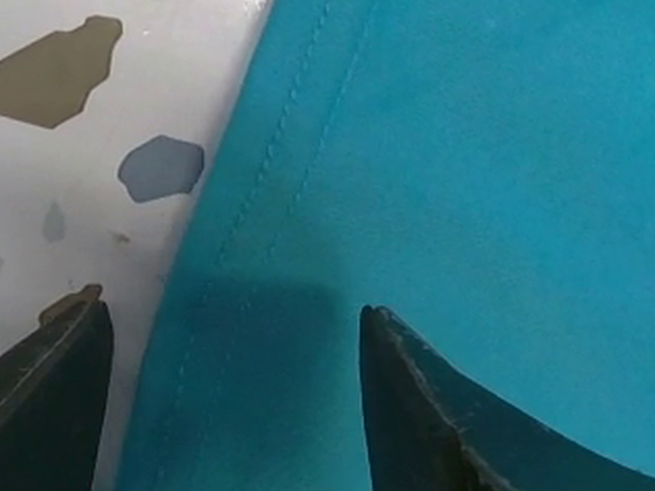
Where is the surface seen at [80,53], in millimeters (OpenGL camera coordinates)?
(-43, 34, -138)

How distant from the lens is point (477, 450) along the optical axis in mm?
85

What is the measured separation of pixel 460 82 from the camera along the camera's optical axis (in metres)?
0.16

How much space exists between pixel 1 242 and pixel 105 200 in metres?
0.02

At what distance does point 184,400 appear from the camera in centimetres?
15.7

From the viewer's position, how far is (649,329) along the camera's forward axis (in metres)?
0.18

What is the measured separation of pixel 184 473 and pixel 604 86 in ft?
0.38

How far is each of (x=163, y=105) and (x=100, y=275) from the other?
0.110ft

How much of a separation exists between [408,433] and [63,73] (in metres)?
0.09

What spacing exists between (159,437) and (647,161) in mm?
115

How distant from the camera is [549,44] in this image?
16.0cm

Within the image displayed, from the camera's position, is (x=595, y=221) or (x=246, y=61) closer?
(x=246, y=61)

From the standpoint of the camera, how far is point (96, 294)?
14.9 cm

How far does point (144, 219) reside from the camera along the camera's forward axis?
148mm

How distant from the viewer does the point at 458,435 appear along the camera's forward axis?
0.09 m

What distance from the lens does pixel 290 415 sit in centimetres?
16.2

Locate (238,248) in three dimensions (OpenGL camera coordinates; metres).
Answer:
(-0.017, 0.000, -0.153)

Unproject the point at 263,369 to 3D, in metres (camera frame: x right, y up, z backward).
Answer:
(-0.013, -0.024, -0.159)

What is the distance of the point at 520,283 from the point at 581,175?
1.00 inches

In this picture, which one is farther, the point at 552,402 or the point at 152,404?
the point at 552,402

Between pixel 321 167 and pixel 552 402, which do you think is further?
pixel 552 402
